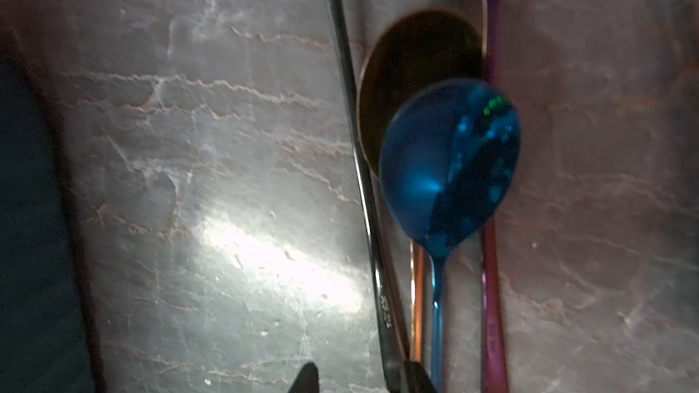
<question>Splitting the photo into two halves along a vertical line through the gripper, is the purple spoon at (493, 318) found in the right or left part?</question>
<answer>right</answer>
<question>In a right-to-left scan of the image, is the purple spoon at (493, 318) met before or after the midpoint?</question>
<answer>before</answer>
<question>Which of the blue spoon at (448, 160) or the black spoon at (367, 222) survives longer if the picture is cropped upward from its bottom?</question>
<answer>the blue spoon</answer>
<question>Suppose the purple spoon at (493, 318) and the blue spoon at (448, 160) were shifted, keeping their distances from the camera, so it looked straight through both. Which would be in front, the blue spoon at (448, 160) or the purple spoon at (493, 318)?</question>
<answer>the blue spoon</answer>
